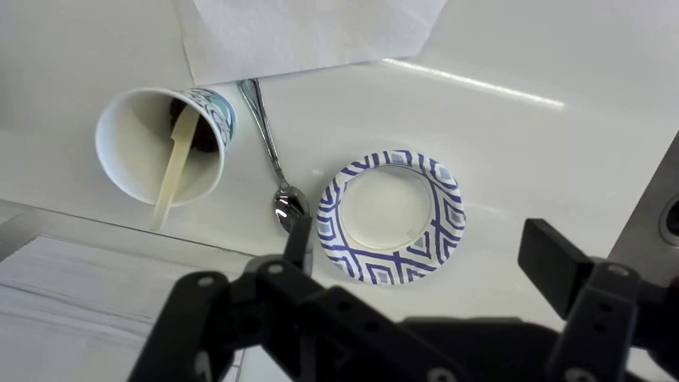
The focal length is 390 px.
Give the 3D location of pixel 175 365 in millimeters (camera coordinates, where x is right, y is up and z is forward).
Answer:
(-33, -35, 78)

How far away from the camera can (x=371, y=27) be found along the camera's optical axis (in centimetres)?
35.2

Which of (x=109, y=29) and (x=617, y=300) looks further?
(x=109, y=29)

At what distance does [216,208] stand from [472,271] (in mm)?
301

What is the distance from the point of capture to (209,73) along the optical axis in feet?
1.188

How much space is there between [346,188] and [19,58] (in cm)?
32.3

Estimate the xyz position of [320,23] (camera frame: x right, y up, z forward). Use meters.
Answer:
(-0.019, 0.151, 0.349)

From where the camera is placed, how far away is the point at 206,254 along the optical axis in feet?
1.431

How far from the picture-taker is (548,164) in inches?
16.13

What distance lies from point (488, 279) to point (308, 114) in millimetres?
287

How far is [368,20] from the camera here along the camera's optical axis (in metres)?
0.350

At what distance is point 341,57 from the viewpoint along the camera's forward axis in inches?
14.21

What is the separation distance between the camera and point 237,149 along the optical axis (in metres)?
0.392

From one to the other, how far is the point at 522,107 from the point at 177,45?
33.3cm

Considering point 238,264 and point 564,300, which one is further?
point 238,264

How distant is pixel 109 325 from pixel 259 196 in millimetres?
181

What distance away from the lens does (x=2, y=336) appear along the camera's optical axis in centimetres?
32.9

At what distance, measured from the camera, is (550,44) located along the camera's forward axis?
1.193ft

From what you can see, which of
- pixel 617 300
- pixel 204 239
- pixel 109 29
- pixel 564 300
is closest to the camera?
pixel 617 300

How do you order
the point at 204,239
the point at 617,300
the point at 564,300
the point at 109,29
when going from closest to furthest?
the point at 617,300
the point at 564,300
the point at 109,29
the point at 204,239

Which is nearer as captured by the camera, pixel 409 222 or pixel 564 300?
pixel 564 300

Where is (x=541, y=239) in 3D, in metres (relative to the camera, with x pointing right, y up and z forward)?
(0.076, -0.018, 0.148)

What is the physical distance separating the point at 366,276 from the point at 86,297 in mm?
274
